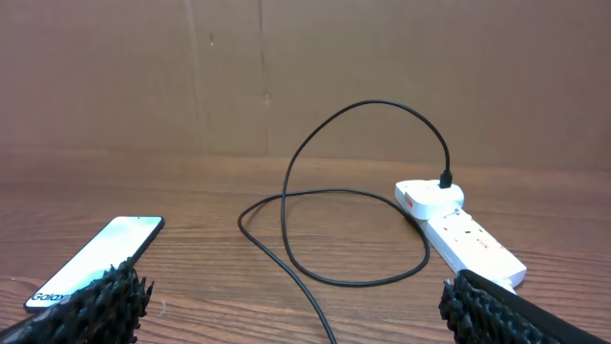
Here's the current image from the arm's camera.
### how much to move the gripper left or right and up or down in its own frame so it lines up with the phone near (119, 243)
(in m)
left by 0.233 m and down by 0.174 m

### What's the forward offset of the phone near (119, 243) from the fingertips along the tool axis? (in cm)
about 24.2 cm

